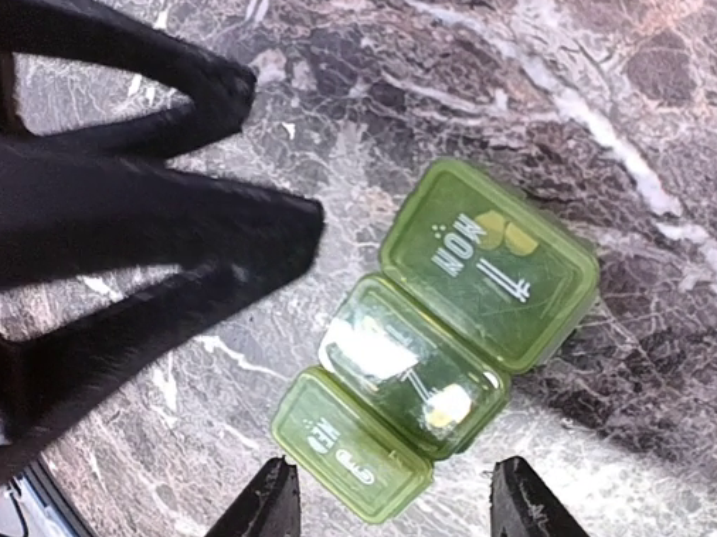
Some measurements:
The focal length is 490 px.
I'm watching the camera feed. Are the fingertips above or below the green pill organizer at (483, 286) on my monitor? below
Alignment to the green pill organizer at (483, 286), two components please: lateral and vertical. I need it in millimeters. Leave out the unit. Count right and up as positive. [17, 39]
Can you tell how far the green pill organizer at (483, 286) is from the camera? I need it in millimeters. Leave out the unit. 92
